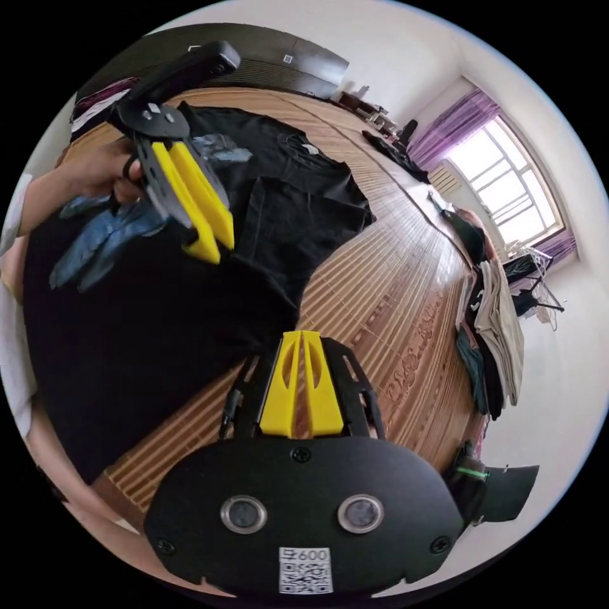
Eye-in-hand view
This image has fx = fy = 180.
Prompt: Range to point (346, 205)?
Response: 386 mm.

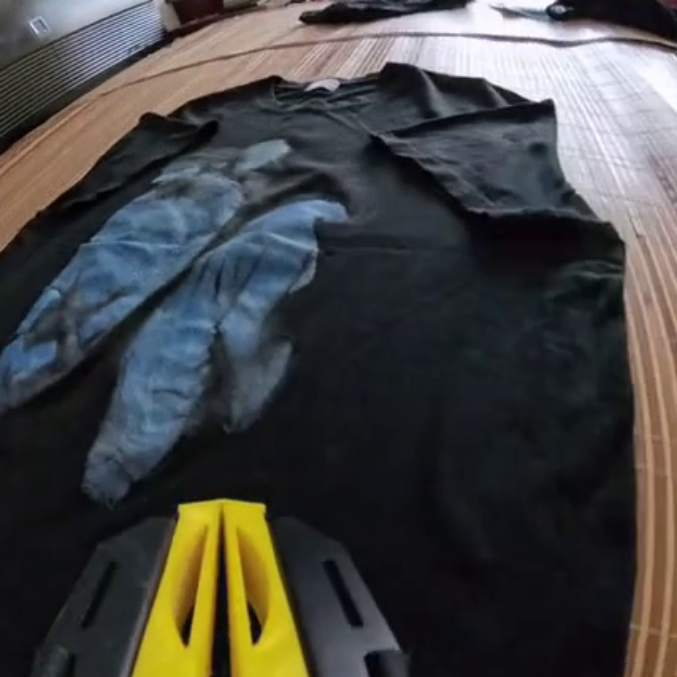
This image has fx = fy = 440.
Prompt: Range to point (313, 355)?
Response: 336 mm.

